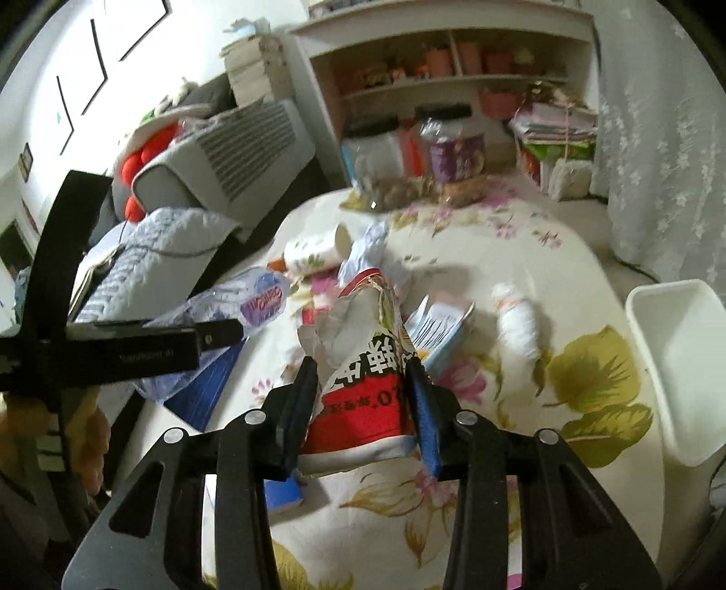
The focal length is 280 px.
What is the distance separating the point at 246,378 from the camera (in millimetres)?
292

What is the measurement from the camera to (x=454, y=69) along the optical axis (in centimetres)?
77.0

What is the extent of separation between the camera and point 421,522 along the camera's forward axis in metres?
0.15

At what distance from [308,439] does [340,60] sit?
1270 mm

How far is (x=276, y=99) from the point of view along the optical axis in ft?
2.78

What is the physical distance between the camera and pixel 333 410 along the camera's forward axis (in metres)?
0.10

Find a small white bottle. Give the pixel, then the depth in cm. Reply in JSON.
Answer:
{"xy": [517, 326], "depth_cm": 21.8}

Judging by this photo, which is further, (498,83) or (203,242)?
(498,83)

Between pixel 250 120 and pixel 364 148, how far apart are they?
22.50 inches

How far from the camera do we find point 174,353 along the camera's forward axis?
0.10 m

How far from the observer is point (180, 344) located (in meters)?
0.11

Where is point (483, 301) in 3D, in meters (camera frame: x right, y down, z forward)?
(0.129, 0.005, 0.281)

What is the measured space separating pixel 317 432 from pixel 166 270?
0.46 meters

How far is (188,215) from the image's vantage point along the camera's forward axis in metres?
0.48

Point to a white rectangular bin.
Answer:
(680, 362)

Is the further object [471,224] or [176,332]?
[471,224]

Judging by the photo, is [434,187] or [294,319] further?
[434,187]

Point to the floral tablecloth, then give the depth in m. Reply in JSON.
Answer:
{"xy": [522, 253], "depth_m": 0.311}

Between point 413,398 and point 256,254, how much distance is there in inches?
19.74

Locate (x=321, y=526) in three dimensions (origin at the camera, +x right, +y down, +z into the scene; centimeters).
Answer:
(-3.3, 18.0, 16.3)
